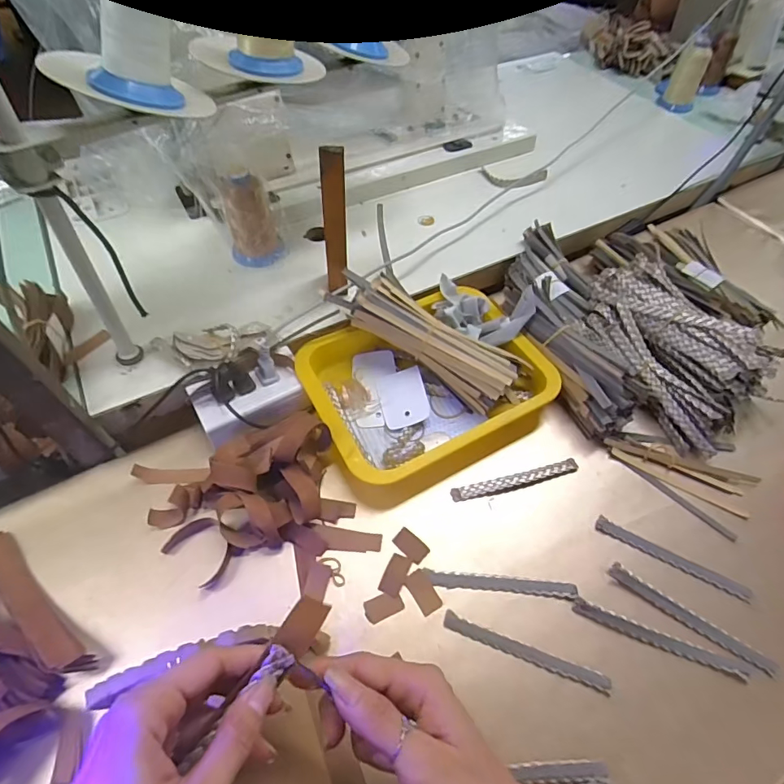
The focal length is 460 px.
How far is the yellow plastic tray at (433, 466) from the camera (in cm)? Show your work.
Edge pixels: (336, 463), (547, 358)
Physical size ≈ 26.8 cm
Size in pixels = √((547 − 336)² + (463 − 358)²) = 236 px
Distance = focal length × physical size / size in pixels = 460 × 26.8 / 236 = 52.2 cm
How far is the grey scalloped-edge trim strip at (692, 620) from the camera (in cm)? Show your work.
Edge pixels: (609, 568), (776, 674)
Physical size ≈ 17.6 cm
Size in pixels = √((776 − 609)² + (674 − 568)²) = 198 px
Distance = focal length × physical size / size in pixels = 460 × 17.6 / 198 = 40.9 cm
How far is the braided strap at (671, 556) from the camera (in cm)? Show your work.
Edge pixels: (595, 521), (753, 598)
Physical size ≈ 16.7 cm
Size in pixels = √((753 − 595)² + (598 − 521)²) = 176 px
Distance = focal length × physical size / size in pixels = 460 × 16.7 / 176 = 43.6 cm
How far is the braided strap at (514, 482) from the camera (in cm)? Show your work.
Edge pixels: (451, 497), (577, 465)
Physical size ≈ 13.6 cm
Size in pixels = √((577 − 451)² + (497 − 465)²) = 130 px
Distance = focal length × physical size / size in pixels = 460 × 13.6 / 130 = 48.1 cm
